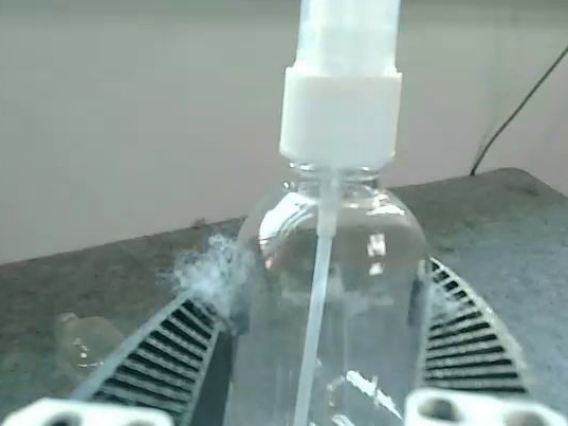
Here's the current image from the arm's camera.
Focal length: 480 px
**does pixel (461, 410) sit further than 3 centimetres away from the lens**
yes

